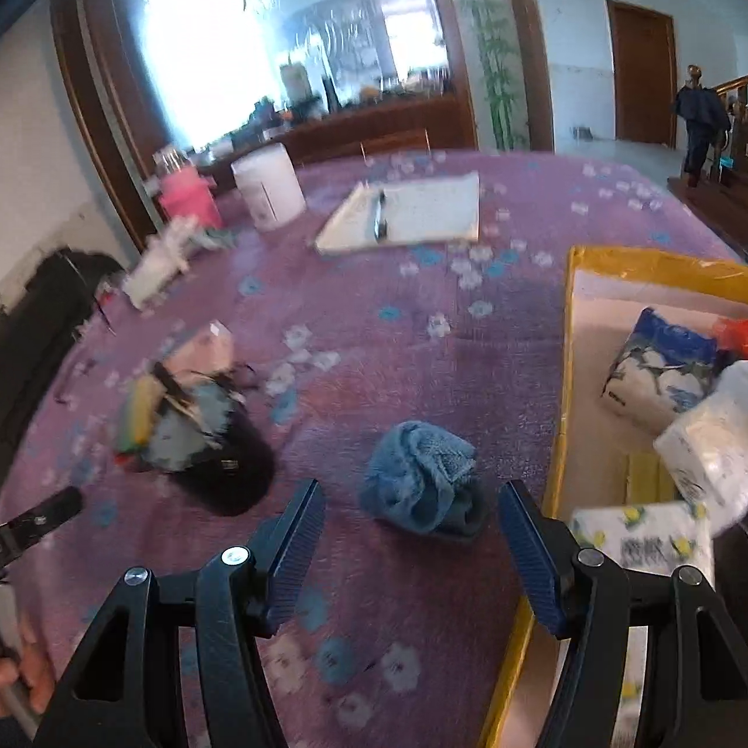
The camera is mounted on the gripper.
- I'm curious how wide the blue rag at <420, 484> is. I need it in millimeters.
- Around 53mm.
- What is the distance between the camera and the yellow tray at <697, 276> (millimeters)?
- Around 187mm.
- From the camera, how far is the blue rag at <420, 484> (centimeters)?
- Around 13.3cm.
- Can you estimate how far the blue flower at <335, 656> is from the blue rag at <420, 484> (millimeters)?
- Around 89mm.
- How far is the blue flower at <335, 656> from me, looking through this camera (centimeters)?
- Around 12.4cm.
